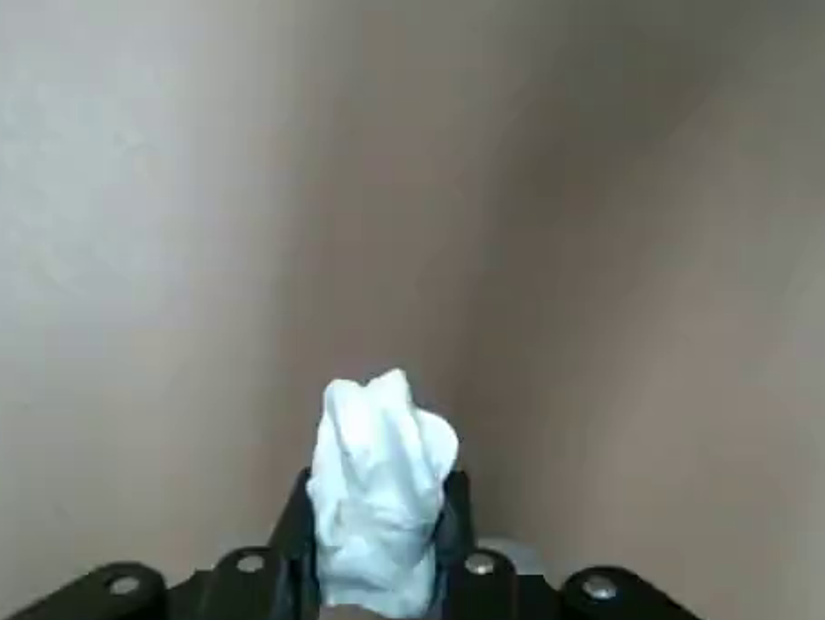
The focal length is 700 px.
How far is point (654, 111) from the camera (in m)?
0.299
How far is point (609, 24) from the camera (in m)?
0.286
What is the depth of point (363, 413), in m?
0.145
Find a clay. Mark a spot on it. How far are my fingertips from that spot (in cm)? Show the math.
Where the fingertips would meet: at (386, 508), depth ≈ 15.6 cm
Clay: at (381, 497), depth ≈ 13.9 cm
Forward = object depth − fingertip depth = 13.9 − 15.6 = -1.7 cm
Right of the fingertips ≈ 0.0 cm
Down from the fingertips ≈ -0.8 cm
Total distance = √(forward² + right² + down²) = √((-1.7)² + 0.0² + (-0.8)²) = 1.9 cm
